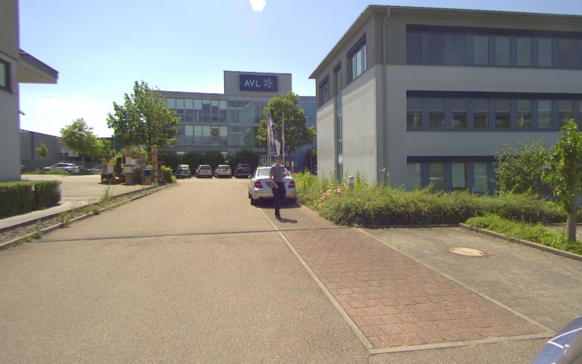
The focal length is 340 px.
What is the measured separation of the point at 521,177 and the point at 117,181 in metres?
24.7

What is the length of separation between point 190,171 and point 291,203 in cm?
2990

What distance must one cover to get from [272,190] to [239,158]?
36.8 m

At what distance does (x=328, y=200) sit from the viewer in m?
10.2

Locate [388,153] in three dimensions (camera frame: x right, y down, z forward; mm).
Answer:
(4792, -1366, 16913)

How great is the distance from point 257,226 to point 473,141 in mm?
14007

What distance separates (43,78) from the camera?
1360 cm

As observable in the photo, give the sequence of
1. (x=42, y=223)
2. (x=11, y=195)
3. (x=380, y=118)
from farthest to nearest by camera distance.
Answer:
1. (x=380, y=118)
2. (x=11, y=195)
3. (x=42, y=223)

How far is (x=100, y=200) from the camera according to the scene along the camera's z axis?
41.0ft

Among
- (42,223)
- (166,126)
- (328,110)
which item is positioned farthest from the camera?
(166,126)

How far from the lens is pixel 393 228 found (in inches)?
320

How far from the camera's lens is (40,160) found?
53491mm

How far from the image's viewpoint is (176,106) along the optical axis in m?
47.1

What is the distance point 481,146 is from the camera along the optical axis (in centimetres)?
1770

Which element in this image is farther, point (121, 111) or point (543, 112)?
point (121, 111)

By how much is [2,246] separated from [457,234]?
9.21m

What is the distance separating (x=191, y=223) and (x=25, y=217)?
405 centimetres

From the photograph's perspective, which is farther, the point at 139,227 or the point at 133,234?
the point at 139,227

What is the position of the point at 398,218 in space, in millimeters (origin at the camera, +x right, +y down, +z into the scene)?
(2729, 905, 8821)

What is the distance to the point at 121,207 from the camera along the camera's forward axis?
492 inches

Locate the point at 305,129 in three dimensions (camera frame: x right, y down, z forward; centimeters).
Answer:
(185, -634, 4311)

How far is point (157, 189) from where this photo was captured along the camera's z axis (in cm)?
2106

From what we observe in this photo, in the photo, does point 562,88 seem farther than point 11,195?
Yes
